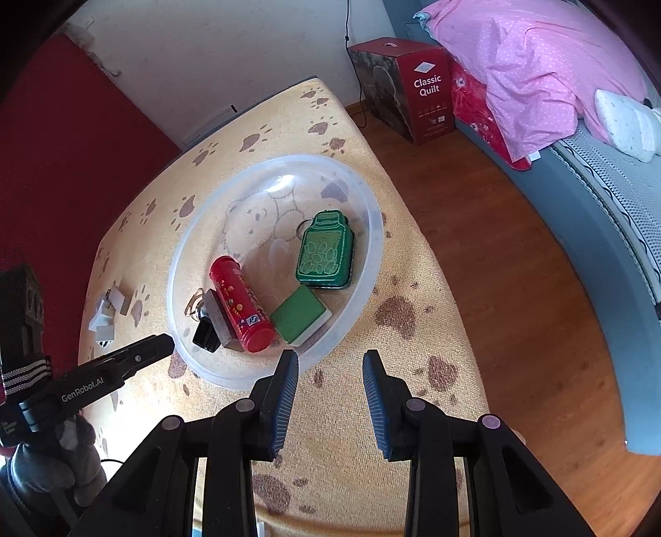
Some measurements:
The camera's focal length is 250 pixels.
Q1. How far away does the green block at (300, 314) sit from the point where this was shot, in inches? Roughly is fine. Answer in a sentence.
A1. The green block at (300, 314) sits about 7 inches away.

Q2. So which is further, the red quilt box at (417, 95) or the green jar-shaped case at (326, 252)? Answer in a sentence.
A2. That's the red quilt box.

Q3. How much is the distance from the green block at (300, 314) to the small black block at (205, 336), in inches? Roughly is fine. Tell me briefly.
A3. roughly 4 inches

Q4. From this vantage point, how far off is the wooden floor at (496, 269), in inches? Roughly is fine. Tell me briefly.
A4. Depth: 31 inches.

Q5. Which is closer to the camera if you compare the small black block at (205, 336) and point (455, 122)? Answer in a sentence.
A5. The small black block at (205, 336) is in front.

Q6. Looking at this photo, would you say the red tube at (240, 306) is nearer to the camera than point (122, 355)?
A6. nope

Q7. What is the true 3D distance from the green jar-shaped case at (326, 252) to the red quilt box at (417, 95), in inches? Roughly is fine. Tell me briefly.
A7. 46 inches or so.

Q8. For this image, determine the depth of point (328, 197). (Unit: inches) Roughly is fine. Answer in a sentence.
A8. The depth is 9 inches.

